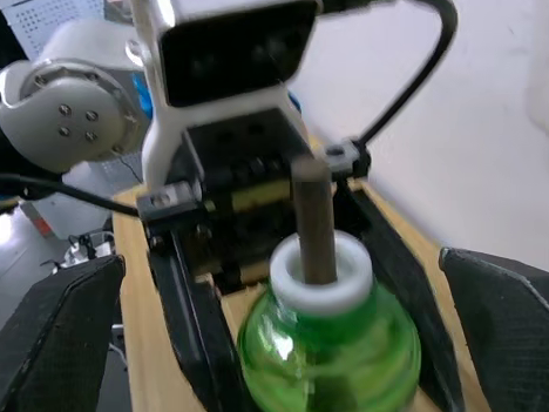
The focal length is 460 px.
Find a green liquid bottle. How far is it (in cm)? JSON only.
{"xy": [330, 353], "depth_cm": 10.0}
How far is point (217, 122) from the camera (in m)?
0.154
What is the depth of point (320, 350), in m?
0.100
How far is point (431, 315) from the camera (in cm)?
12.5
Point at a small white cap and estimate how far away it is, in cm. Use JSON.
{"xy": [327, 301], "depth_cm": 9.6}
